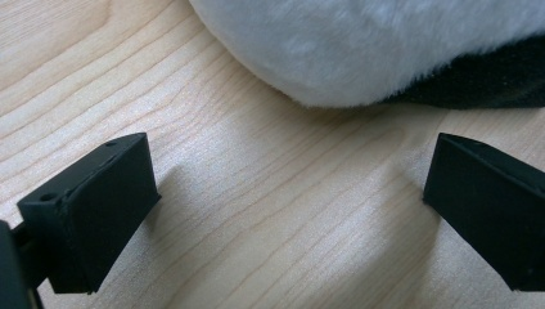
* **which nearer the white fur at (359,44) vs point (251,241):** the white fur at (359,44)
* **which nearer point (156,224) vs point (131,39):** point (156,224)
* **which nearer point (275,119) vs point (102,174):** point (102,174)
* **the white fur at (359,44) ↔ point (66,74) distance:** 5 inches
